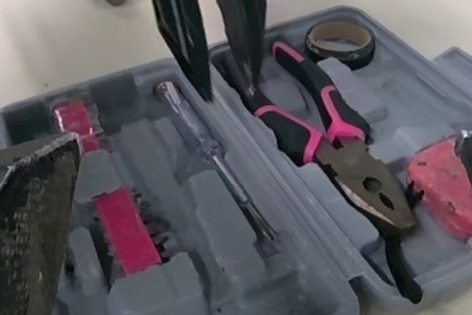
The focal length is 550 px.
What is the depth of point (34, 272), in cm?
7.7
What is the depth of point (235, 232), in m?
0.244
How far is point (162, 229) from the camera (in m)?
0.251
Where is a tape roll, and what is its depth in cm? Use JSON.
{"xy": [335, 38], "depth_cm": 35.3}
